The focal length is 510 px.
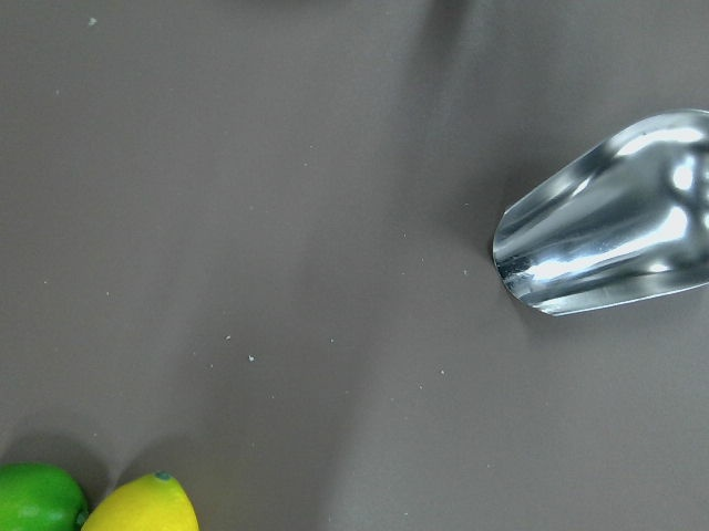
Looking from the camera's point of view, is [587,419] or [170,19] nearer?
[587,419]

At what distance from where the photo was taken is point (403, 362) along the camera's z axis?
12.50 inches

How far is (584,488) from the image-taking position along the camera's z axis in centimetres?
30.8

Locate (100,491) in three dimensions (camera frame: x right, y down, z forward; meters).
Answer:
(-0.159, 0.142, 0.318)

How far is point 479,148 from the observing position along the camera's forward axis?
32.6 cm

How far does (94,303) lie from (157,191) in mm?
82

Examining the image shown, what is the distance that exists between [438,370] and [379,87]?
18.4cm

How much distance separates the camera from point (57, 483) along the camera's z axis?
0.962 ft

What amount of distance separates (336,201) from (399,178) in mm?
43

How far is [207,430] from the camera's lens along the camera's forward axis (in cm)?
31.8

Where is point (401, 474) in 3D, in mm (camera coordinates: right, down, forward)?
(28, 129, 313)

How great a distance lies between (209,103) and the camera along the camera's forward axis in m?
0.334

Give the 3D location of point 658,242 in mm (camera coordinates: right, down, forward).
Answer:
(178, -12, 301)

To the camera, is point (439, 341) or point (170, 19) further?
point (170, 19)

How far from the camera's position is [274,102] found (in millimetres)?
332

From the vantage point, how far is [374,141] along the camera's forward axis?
1.077 feet

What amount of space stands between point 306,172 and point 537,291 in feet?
0.531

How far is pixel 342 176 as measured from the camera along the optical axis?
327 millimetres

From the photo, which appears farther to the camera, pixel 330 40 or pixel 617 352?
pixel 330 40

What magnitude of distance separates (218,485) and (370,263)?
0.544 feet

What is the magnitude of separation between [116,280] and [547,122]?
293mm
